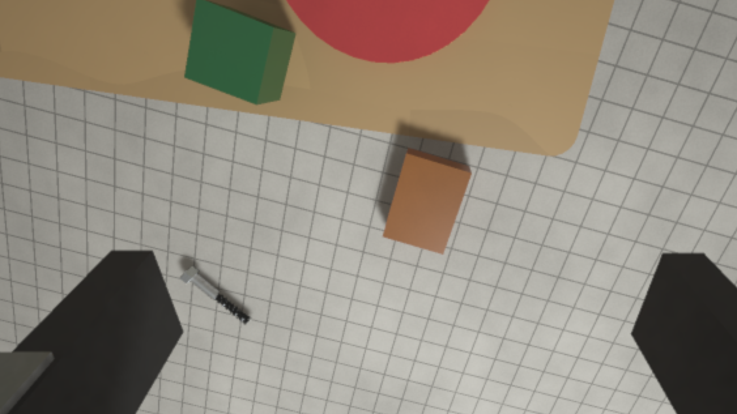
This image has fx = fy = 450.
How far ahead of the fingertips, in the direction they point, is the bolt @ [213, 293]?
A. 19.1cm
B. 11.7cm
B
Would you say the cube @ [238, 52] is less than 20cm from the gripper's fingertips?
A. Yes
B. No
A
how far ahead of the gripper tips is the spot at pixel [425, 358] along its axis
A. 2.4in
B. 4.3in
B
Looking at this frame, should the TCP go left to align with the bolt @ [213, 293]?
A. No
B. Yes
B
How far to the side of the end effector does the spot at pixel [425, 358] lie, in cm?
right: 1.0cm
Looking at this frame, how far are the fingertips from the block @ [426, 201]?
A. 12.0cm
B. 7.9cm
A
